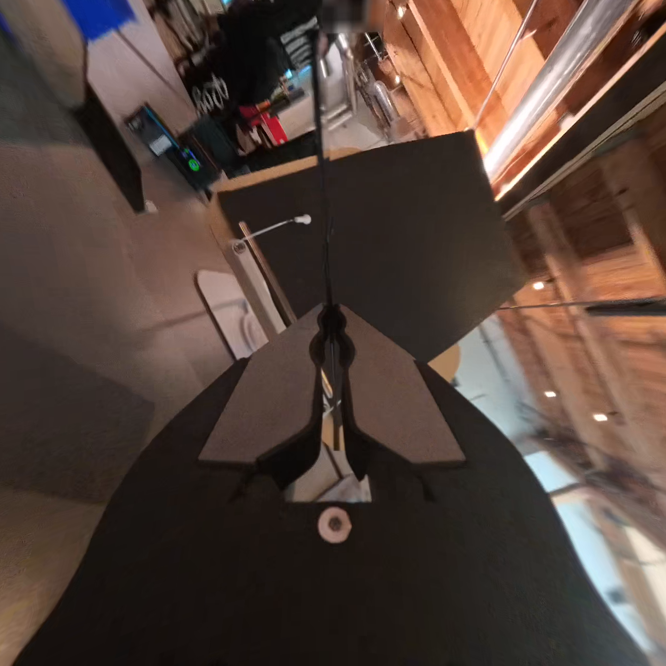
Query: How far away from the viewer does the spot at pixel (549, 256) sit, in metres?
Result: The spot at pixel (549, 256) sits about 3.600 metres away.
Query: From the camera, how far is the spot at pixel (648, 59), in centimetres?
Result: Its depth is about 119.3 centimetres.
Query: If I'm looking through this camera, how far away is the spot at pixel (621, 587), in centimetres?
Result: Its depth is about 478.7 centimetres.
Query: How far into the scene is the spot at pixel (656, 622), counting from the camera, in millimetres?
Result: Depth: 4351 millimetres.
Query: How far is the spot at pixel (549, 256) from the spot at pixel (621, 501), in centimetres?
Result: The distance is about 390.9 centimetres.
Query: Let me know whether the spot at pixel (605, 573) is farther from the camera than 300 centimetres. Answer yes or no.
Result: yes
